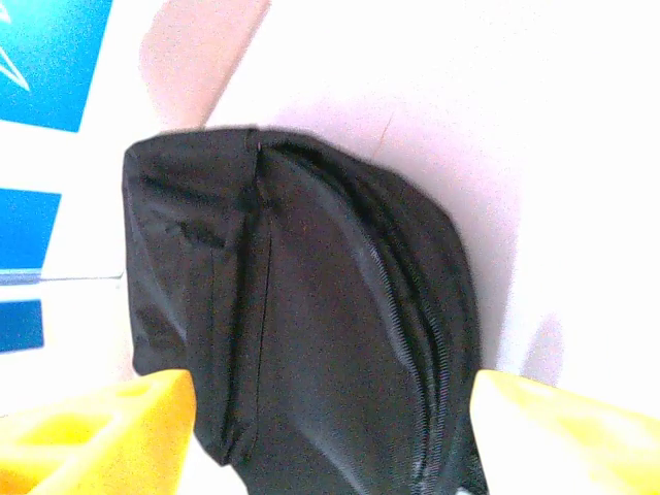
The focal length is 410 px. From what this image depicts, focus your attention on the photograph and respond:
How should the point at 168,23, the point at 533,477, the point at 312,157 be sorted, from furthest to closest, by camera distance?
the point at 168,23 → the point at 312,157 → the point at 533,477

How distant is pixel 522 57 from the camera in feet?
0.754

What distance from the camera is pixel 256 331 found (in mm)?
329

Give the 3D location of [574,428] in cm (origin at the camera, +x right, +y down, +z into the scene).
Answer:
(4.4, 3.2, 7.1)

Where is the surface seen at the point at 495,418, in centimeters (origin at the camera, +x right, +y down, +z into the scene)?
(3.4, 3.5, 8.2)

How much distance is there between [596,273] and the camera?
20.1 centimetres

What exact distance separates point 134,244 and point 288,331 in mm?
232

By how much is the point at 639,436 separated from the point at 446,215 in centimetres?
20.4

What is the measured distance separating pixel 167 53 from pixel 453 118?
1.214ft

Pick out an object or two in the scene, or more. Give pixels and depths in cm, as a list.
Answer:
- bag (309, 331): 27.7 cm

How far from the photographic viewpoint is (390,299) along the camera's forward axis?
0.202 meters

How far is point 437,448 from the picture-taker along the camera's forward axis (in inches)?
8.05

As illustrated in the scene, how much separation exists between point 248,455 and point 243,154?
254 mm

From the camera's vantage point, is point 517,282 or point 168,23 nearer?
point 517,282

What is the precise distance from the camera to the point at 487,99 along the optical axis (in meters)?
0.246

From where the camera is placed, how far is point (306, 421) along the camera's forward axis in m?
0.279

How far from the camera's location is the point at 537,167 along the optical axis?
0.223m
